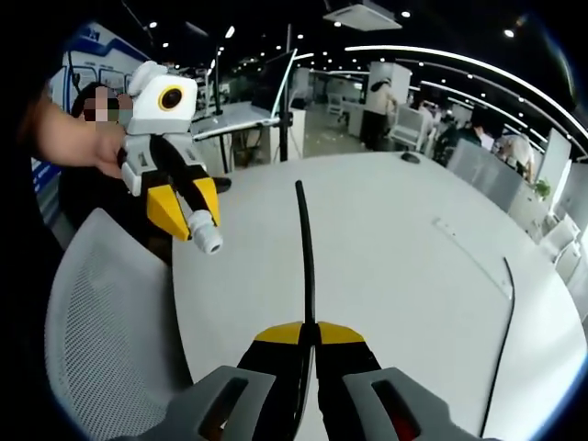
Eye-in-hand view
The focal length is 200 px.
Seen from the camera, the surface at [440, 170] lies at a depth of 0.773 m.
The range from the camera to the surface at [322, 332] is 0.088 m.
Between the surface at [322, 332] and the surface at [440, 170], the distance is 1.032 m.
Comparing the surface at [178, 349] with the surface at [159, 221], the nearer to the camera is the surface at [159, 221].
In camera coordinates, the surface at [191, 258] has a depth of 0.303 m.
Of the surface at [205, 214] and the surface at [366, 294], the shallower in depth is the surface at [205, 214].
